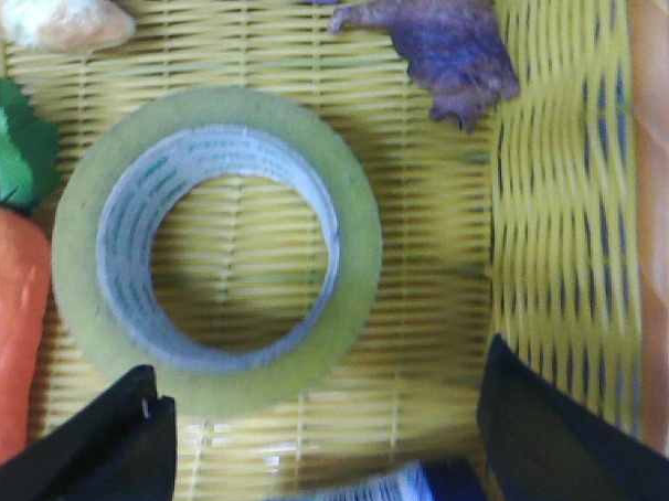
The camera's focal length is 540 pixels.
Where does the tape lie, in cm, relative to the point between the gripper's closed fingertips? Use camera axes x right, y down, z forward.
(-4.5, -7.2, 7.4)
